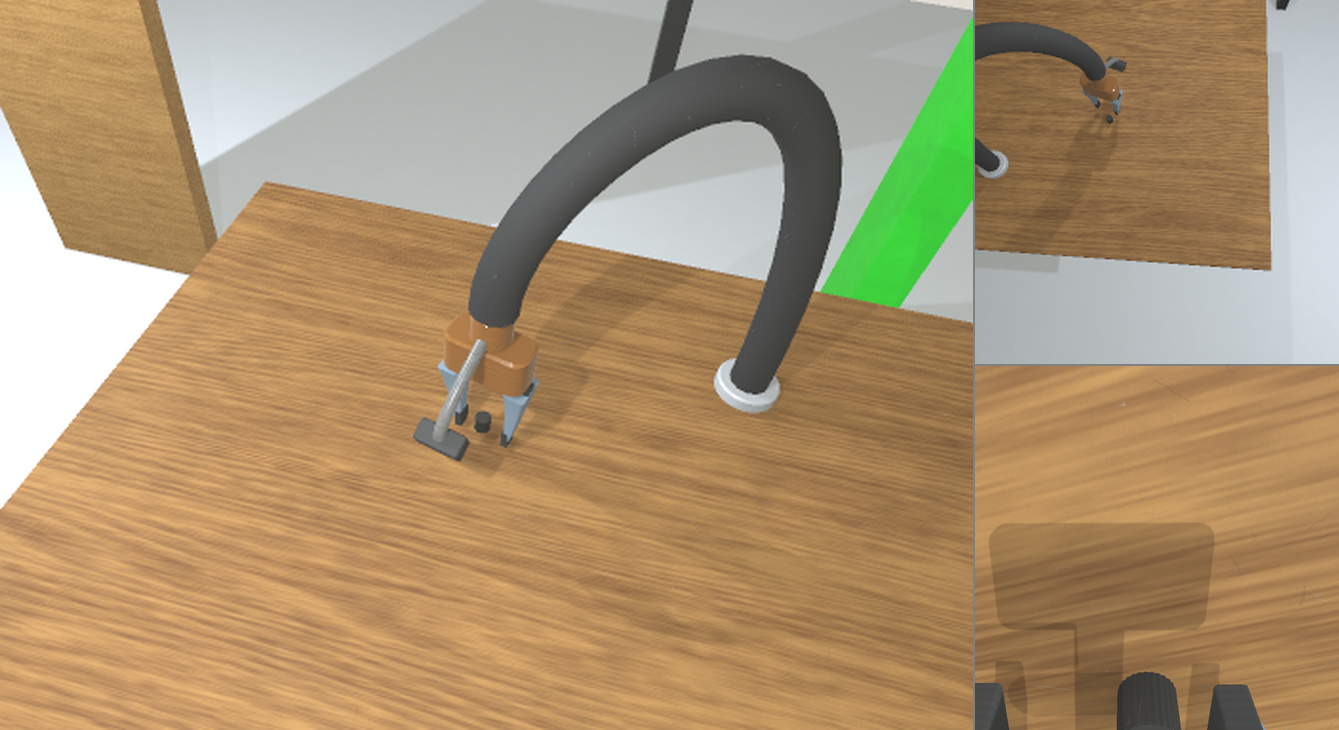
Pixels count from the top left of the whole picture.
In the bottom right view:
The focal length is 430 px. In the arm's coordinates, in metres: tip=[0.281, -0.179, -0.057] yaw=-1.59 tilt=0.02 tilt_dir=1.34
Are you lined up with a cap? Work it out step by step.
Cap: pixel (1147, 703)
Spot straight below the gripper: (1111, 641)
Gap right in the picture ≈ 0.012 m
Gap up in the picture ≈ -0.014 m
Picture right, in the arm's axes = (cos(yaw), sin(yaw)) = (cos(-1.59), sin(-1.59)) = (-0.019, -1.000)
Picture up, in the arm's axes = (-sin(yaw), cos(yaw)) = (1.000, -0.019)
Move = gap right × picture right + gap up × picture up = 0.012 × (-0.019, -1.000) + (-0.014) × (1.000, -0.019) = (-0.014, -0.012) m
New position = tip + move = (0.281, -0.179) + (-0.014, -0.012) = (0.267, -0.191) m
Distance to move = √((-0.014)² + (-0.012)²) = 0.018 m
Lined up (within 0.02 m)? 0.018 < 0.02, so yes
